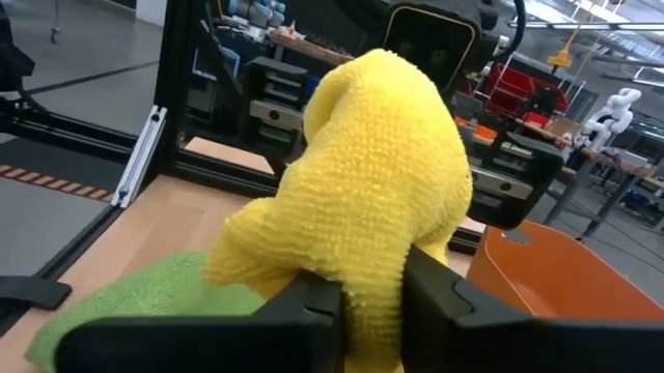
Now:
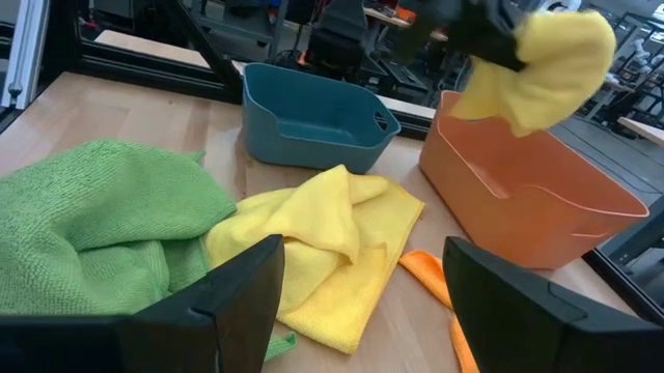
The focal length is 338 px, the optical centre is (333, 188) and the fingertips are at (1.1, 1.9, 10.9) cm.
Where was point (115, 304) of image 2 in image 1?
out of view
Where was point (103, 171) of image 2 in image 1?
[185, 283]
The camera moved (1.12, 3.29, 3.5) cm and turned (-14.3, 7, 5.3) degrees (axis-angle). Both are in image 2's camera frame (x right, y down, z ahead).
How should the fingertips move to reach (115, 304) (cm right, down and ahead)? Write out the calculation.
Same point in image 1: out of view, so can't triangulate
Estimated depth ~ 18.3 cm
Right of the camera ~ -12.0 cm
Down from the camera ~ 6.4 cm
From the fingertips = (right, down, depth) - fingertips = (-12.0, 6.4, 18.3) - (1.1, 1.9, 10.9) = (-13.1, 4.5, 7.4) cm
Is that point where the fingertips would close? no
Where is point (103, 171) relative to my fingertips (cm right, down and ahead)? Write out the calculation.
Same point in image 1: (185, 283)
Lens distortion: small
Corrected for the turn = (185, 283) rotated by (14.3, -7, -5.3) degrees = (147, 215)
Parallax in x = 147 - 103 = 44 px
Pixels from centre = 147 - 333 = -186 px
Depth = (focal length * move right - pixels from centre * move ahead) / parallax = (338 * 1.12 - (-186) * 3.5) / 44 = (378.56 - (-651)) / 44 = 1029.56 / 44 = 23.4 cm
Right of the camera ~ -16.2 cm
Down from the camera ~ -1.2 cm
From the fingertips = (right, down, depth) - fingertips = (-16.2, -1.2, 23.4) - (1.1, 1.9, 10.9) = (-17.3, -3.1, 12.5) cm
Is that point where the fingertips would close? no
